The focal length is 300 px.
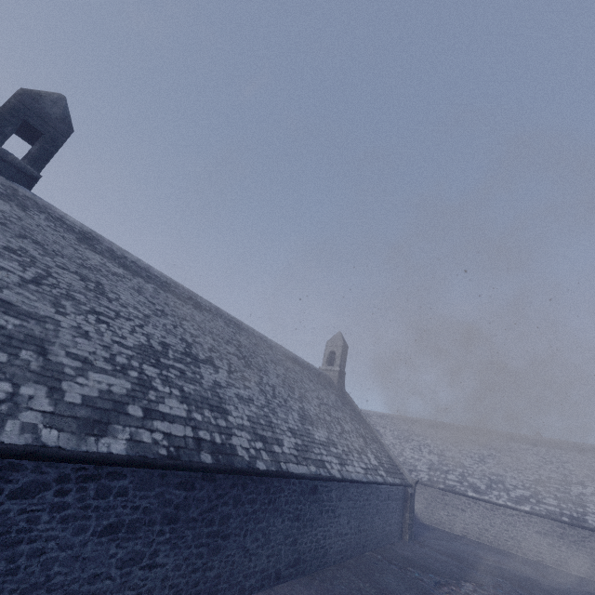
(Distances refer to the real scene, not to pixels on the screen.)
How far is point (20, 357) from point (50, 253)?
14.8ft

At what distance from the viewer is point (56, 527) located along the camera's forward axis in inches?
183

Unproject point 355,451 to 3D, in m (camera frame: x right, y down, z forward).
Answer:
(3.04, 8.06, 15.58)

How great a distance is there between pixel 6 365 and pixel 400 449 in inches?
1301

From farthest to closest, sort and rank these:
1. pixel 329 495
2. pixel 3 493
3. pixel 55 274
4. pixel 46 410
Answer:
pixel 329 495
pixel 55 274
pixel 46 410
pixel 3 493

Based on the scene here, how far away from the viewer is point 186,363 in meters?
9.33

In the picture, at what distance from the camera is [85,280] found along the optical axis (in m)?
8.76

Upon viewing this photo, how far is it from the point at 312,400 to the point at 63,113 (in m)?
16.4

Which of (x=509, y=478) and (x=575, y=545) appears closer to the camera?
(x=575, y=545)

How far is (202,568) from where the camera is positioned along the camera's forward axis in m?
6.68

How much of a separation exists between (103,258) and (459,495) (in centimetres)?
3032

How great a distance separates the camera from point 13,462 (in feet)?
14.2

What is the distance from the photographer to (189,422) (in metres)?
7.36

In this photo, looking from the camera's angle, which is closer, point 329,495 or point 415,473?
point 329,495

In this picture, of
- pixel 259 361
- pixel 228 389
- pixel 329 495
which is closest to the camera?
pixel 228 389

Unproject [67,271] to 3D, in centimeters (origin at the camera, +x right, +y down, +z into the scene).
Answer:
(-654, -75, 846)

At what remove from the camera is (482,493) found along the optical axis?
78.8 feet

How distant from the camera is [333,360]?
2625 cm

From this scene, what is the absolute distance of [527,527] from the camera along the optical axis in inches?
853

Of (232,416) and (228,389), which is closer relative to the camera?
(232,416)

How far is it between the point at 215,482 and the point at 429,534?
2160 cm

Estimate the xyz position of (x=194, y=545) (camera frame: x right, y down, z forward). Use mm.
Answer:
(-2267, 5469, 6566)

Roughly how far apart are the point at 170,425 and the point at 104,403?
1545mm
